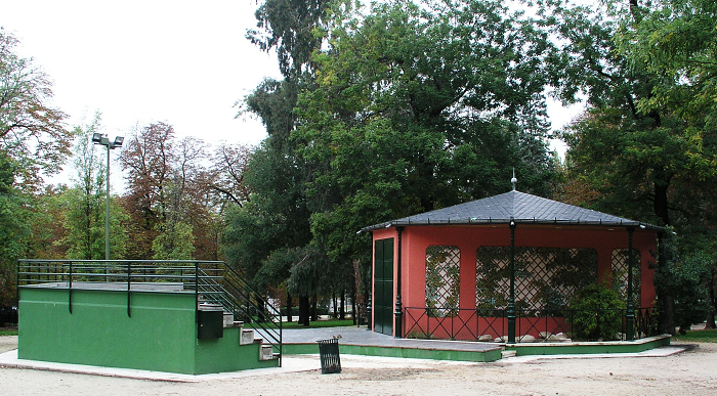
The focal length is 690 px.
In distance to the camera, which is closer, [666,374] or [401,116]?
[666,374]

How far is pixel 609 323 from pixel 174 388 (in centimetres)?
1006

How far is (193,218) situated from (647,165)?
71.4 ft

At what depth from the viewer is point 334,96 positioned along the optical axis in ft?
86.7

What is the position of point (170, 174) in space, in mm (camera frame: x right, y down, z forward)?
(-9703, -1216, 35656)

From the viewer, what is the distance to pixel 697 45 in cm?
1198

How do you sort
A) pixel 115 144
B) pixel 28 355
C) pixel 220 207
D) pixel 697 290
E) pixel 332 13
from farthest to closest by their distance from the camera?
pixel 220 207
pixel 332 13
pixel 115 144
pixel 697 290
pixel 28 355

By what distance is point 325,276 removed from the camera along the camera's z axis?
27.5 meters

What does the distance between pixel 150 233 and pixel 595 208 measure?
21.5 meters

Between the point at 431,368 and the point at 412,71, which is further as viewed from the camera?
the point at 412,71

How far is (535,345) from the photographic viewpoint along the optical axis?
14.7 metres

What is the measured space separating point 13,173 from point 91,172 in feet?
19.3

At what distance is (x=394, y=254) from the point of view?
16.8m

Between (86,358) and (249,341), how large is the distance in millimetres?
3043

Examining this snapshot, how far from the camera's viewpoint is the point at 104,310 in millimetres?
12414

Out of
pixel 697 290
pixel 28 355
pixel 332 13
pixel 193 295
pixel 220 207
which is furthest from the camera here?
pixel 220 207

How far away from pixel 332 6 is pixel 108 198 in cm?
1151

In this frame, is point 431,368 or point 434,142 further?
point 434,142

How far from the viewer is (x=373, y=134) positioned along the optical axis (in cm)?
2288

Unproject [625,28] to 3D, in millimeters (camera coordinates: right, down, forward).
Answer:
(7503, -4781, 19422)

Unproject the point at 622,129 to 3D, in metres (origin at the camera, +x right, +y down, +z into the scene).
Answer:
(9.00, -2.34, 23.56)

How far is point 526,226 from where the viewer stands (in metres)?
16.2

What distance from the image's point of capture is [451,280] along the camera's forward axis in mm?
16297
